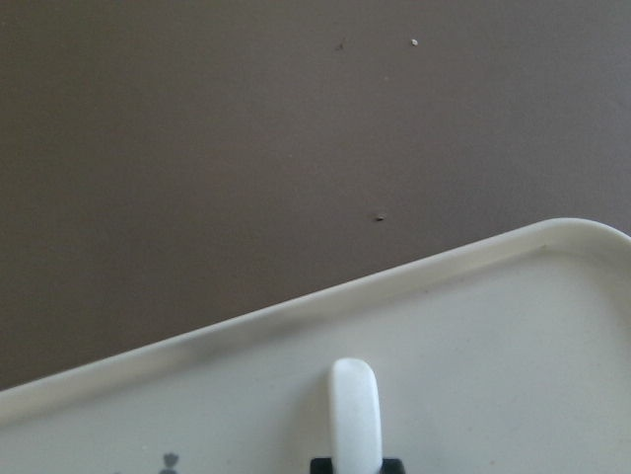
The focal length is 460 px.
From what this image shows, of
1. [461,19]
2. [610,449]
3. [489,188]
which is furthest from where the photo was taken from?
[461,19]

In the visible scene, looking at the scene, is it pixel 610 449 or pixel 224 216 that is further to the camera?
pixel 224 216

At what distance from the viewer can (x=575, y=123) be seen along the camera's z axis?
0.209m

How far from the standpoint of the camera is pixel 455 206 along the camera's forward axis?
0.197m

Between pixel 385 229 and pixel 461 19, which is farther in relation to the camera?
pixel 461 19

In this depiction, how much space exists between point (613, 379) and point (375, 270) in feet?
0.313

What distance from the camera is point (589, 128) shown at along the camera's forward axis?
20.8cm

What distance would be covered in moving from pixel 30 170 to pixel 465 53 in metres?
0.217

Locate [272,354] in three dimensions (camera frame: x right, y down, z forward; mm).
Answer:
(-17, 45, 175)

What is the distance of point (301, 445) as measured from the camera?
163 mm

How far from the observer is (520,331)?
174 mm

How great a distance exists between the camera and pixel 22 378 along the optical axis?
0.584ft

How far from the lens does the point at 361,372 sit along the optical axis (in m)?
0.161

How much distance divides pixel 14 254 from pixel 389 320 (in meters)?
0.163

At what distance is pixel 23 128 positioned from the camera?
8.71 inches

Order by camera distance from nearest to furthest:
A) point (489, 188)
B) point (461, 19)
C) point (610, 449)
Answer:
1. point (610, 449)
2. point (489, 188)
3. point (461, 19)

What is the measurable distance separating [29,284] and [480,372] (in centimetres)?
18.6

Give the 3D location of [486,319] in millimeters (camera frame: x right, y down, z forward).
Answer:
(66, 32, 176)

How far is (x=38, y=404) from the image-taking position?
0.553ft

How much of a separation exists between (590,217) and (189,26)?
21.5cm

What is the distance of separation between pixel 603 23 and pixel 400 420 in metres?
0.218

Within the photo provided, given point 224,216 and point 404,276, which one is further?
point 224,216

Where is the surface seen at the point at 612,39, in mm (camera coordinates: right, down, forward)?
(147, -98, 226)
